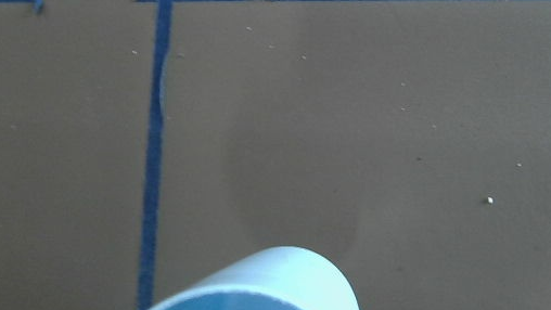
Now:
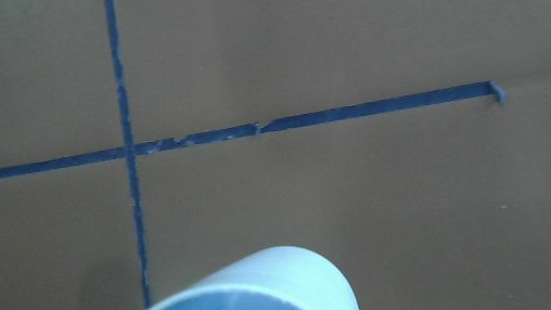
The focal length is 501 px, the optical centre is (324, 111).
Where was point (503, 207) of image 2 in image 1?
[14, 127]
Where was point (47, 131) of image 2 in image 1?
out of view
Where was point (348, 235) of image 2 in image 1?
out of view
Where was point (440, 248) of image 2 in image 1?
out of view
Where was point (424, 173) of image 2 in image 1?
out of view
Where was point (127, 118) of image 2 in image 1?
out of view
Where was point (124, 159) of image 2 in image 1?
out of view
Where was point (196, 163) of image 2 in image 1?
out of view
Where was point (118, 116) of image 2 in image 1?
out of view
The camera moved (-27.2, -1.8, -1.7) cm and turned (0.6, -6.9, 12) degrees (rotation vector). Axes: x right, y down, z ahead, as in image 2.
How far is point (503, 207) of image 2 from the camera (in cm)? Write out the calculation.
In image 1: (14, 127)
Lens distortion: small
With the camera's turn undone = (14, 127) rotated by (-0.6, 6.9, -12) degrees = (101, 185)
Parallax in x = 101 - 503 = -402 px
Pixels from centre = 101 - 324 = -223 px
Depth = (focal length * move right - pixels from centre * move ahead) / parallax = (501 * (-27.2) - (-223) * (-1.7)) / (-402) = (-13627.2 - 379.1) / (-402) = -14006.3 / (-402) = 34.8 cm
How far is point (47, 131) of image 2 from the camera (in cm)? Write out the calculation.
In image 1: out of view, so can't triangulate
Depth ≈ 47.0 cm
